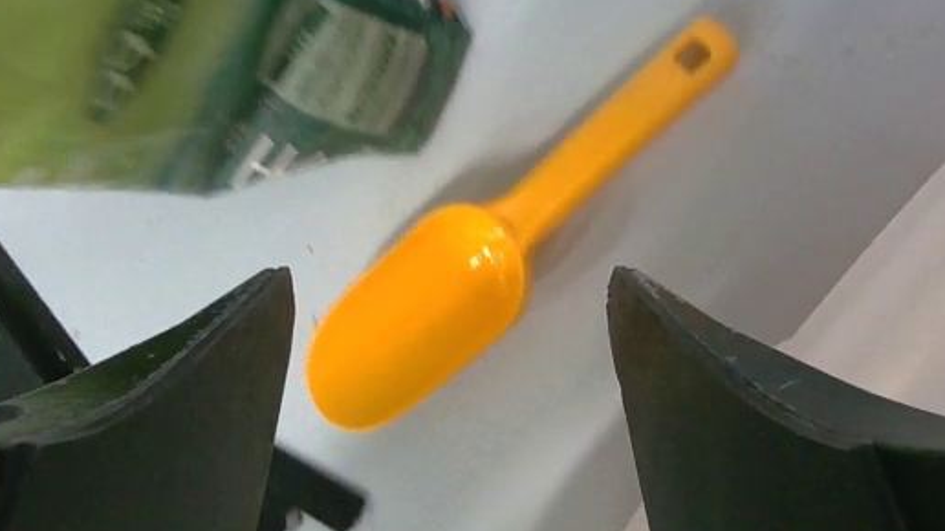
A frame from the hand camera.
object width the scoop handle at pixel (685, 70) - 1 in
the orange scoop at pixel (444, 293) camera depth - 12 in
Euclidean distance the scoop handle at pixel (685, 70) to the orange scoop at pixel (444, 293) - 5 in
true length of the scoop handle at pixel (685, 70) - 5 in
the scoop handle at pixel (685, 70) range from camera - 11 in
